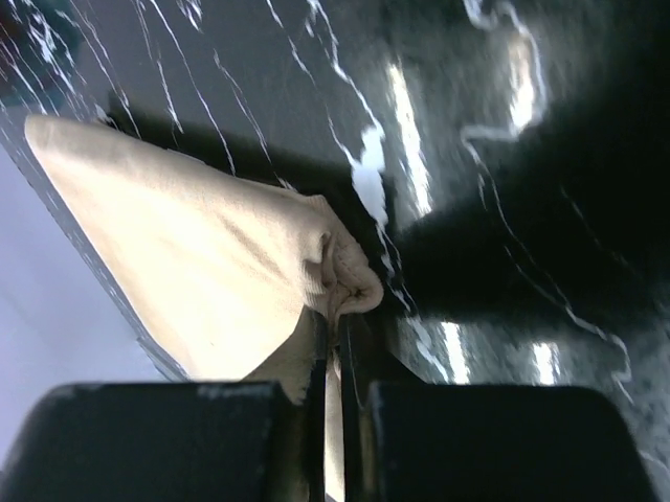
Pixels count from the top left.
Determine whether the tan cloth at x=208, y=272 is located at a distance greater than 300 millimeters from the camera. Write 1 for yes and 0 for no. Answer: 0
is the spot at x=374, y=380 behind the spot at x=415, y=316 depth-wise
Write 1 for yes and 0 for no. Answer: 0
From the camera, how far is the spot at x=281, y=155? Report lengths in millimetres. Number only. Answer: 129
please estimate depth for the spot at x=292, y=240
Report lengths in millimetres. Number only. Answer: 119
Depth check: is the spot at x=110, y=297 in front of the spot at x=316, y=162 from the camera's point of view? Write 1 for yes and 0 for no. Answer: 0
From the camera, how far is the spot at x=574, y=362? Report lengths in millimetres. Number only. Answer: 95
